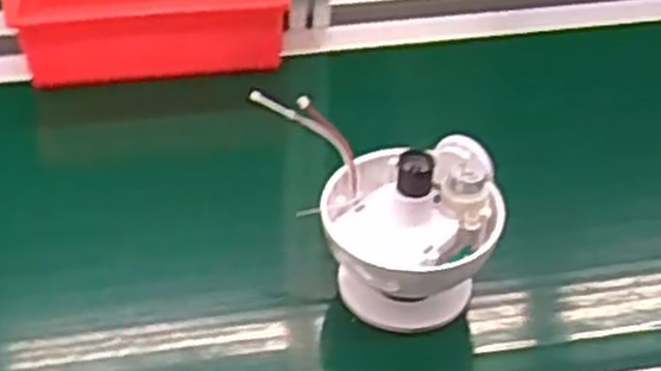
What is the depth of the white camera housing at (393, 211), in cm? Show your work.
Endpoints: (306, 95), (415, 333)
Physical size ≈ 18.3 cm
Size in the image = √((415 - 306)² + (333 - 95)²) = 262 px
Focal length ≈ 930 px
Depth = focal length × physical size / size in the image = 930 × 18.3 / 262 = 65.0 cm
